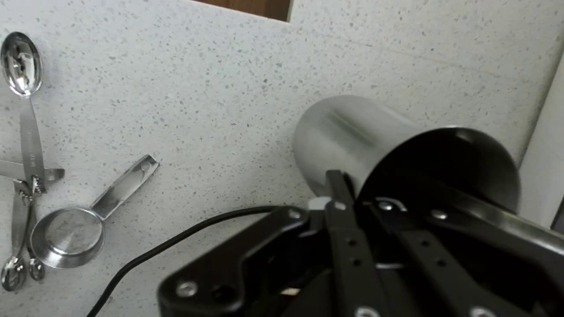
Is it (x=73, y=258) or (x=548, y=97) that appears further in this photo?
(x=548, y=97)

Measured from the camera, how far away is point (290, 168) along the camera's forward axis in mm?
327

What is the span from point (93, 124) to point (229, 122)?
120 mm

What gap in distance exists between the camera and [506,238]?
10.6 centimetres

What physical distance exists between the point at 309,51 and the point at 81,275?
323mm

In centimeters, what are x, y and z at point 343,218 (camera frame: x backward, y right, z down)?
(-11.9, 2.1, 2.2)

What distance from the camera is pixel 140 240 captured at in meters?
0.333

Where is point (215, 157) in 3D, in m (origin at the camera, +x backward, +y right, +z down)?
(-0.314, -0.067, -0.002)

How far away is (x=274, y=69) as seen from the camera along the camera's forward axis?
293mm

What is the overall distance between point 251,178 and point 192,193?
0.061 meters

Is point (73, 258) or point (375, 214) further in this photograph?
point (73, 258)

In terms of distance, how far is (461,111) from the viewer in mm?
329

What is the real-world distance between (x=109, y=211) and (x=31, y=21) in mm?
168

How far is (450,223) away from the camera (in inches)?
4.55

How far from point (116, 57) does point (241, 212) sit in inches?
7.14

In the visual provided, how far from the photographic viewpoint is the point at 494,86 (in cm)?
32.4

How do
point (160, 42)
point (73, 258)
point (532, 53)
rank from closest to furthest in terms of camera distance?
point (160, 42)
point (73, 258)
point (532, 53)

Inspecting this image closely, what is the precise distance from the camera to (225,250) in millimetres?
100

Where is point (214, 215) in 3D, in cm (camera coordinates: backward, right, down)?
(-33.4, -7.2, 5.8)

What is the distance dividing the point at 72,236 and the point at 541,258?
34.4 centimetres

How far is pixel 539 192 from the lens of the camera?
341mm

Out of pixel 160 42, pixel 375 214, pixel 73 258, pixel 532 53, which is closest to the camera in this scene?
pixel 375 214

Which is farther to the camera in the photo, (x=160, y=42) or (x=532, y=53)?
(x=532, y=53)
